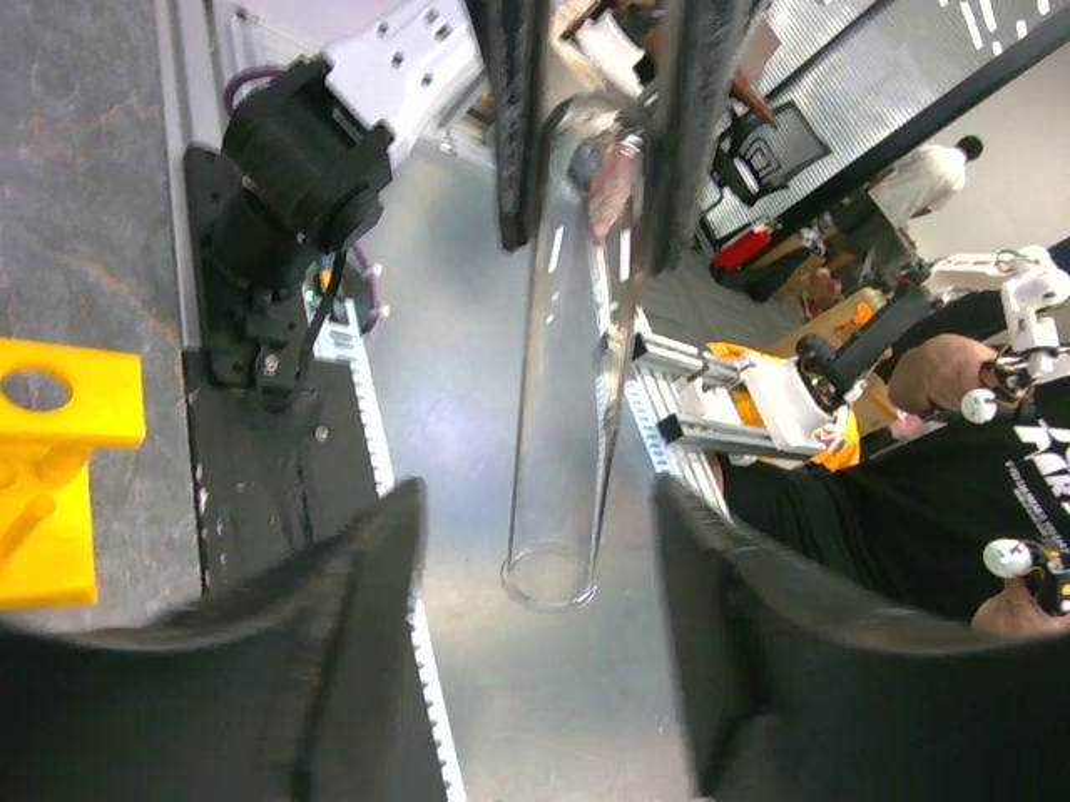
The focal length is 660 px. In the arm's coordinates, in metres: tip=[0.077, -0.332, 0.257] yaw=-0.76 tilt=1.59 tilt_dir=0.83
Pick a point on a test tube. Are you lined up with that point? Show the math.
Test tube: pixel (585, 279)
Spot straight below the gripper: (180, 725)
Error right in the picture: about -0.030 m (as if seen from straight overhead; perspective puts the point's pixel right of the landing spot)
Error up in the picture: about 0.000 m
Picture right, in the arm's axes = (cos(yaw), sin(yaw)) = (cos(-0.76), sin(-0.76)) = (0.725, -0.689)
Picture up, in the arm's axes = (-sin(yaw), cos(yaw)) = (0.689, 0.725)
Move = error right * picture right + error up * picture up = -0.030 * (0.725, -0.689) + 0.000 * (0.689, 0.725) = (-0.022, 0.021) m
Target = tip + move = (0.077, -0.332) + (-0.022, 0.021) = (0.055, -0.311) m
Length of the move = sqrt((-0.022)^2 + 0.021^2) = 0.030 m
Lined up (within 0.02 m)? 0.030 >= 0.02, so no
